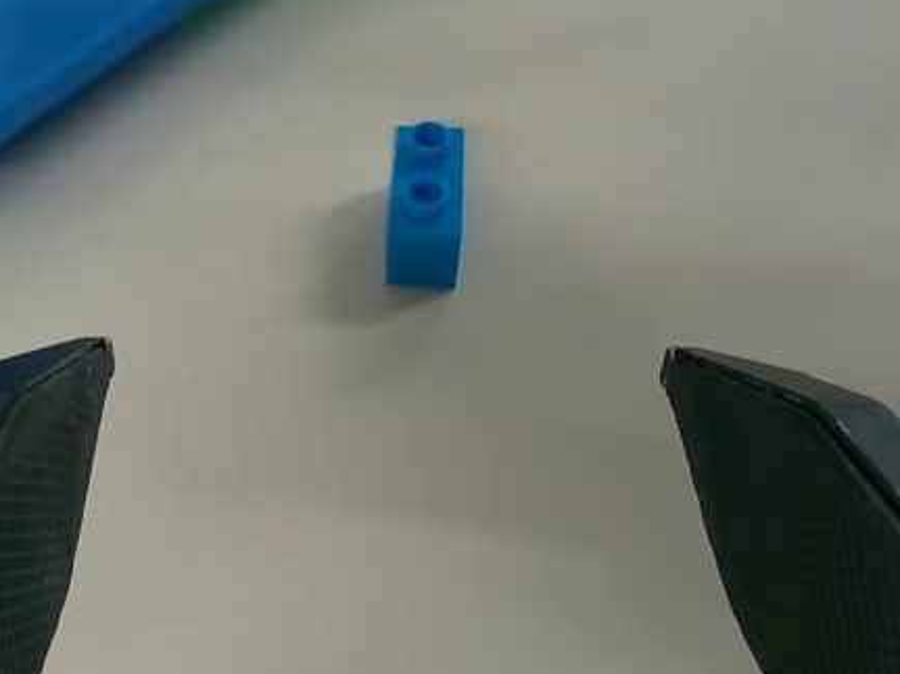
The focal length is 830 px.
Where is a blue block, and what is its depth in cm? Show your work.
Location: (427, 201)
Edges: (389, 204), (462, 206)
Span in pixels = √((462 − 389)² + (206 − 204)²) = 73 px
True span ≈ 1.6 cm
Depth = focal length × true span / span in pixels = 830 × 1.6 / 73 = 18.2 cm
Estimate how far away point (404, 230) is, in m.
0.176
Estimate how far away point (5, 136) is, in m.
0.200
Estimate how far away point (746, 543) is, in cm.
8.5
